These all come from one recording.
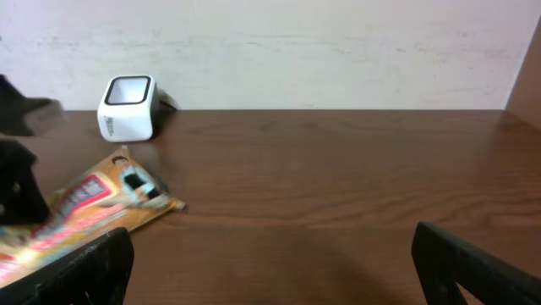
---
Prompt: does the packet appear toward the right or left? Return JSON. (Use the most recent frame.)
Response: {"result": "left"}

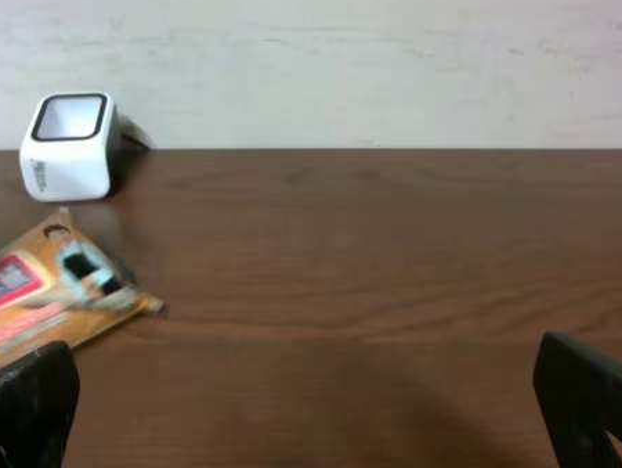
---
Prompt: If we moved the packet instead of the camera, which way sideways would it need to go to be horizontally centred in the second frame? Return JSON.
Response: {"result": "right"}

